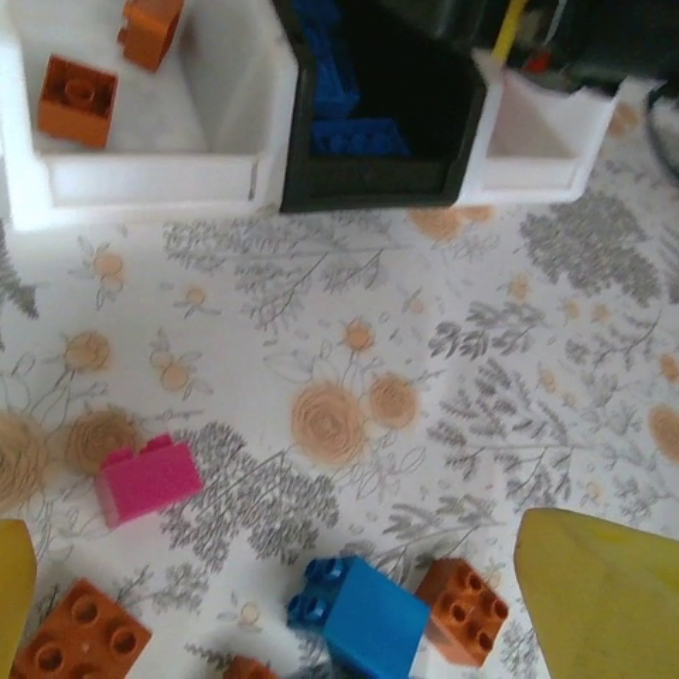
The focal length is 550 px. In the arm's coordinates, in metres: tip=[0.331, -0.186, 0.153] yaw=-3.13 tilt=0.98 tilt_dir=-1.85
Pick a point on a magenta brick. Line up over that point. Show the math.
Magenta brick: at (135, 484)
Going straight down, the gripper lands at: (130, 584)
Error right in the image ≈ -0.007 m
Error up in the image ≈ 0.030 m
Image right, in the arm's axes = (cos(yaw), sin(yaw)) = (cos(-3.13), sin(-3.13)) = (-1.000, -0.012)
Image up, in the arm's axes = (-sin(yaw), cos(yaw)) = (0.012, -1.000)
Move = error right * image right + error up * image up = -0.007 * (-1.000, -0.012) + 0.030 * (0.012, -1.000) = (0.007, -0.030) m
Goal = tip + move = (0.331, -0.186) + (0.007, -0.030) = (0.338, -0.216) m
Length of the move = sqrt(0.007^2 + (-0.030)^2) = 0.031 m
Lined up before moving (within 0.02 m)? 0.031 >= 0.02, so no
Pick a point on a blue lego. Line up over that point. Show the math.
Blue lego: at (369, 621)
Going straight down, the gripper lands at: (130, 584)
Error right in the image ≈ 0.085 m
Error up in the image ≈ -0.014 m
Image right, in the arm's axes = (cos(yaw), sin(yaw)) = (cos(-3.13), sin(-3.13)) = (-1.000, -0.012)
Image up, in the arm's axes = (-sin(yaw), cos(yaw)) = (0.012, -1.000)
Move = error right * image right + error up * image up = 0.085 * (-1.000, -0.012) + (-0.014) * (0.012, -1.000) = (-0.085, 0.013) m
Goal = tip + move = (0.331, -0.186) + (-0.085, 0.013) = (0.246, -0.173) m
Length of the move = sqrt((-0.085)^2 + 0.013^2) = 0.086 m
Lined up before moving (within 0.02 m)? 0.086 >= 0.02, so no
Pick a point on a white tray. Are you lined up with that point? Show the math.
White tray: at (200, 126)
Going straight down, the gripper lands at: (130, 584)
Error right in the image ≈ 0.014 m
Error up in the image ≈ 0.232 m
Image right, in the arm's axes = (cos(yaw), sin(yaw)) = (cos(-3.13), sin(-3.13)) = (-1.000, -0.012)
Image up, in the arm's axes = (-sin(yaw), cos(yaw)) = (0.012, -1.000)
Move = error right * image right + error up * image up = 0.014 * (-1.000, -0.012) + 0.232 * (0.012, -1.000) = (-0.011, -0.232) m
Goal = tip + move = (0.331, -0.186) + (-0.011, -0.232) = (0.320, -0.418) m
Length of the move = sqrt((-0.011)^2 + (-0.232)^2) = 0.232 m
Lined up (within 0.02 m)? 0.232 >= 0.02, so no
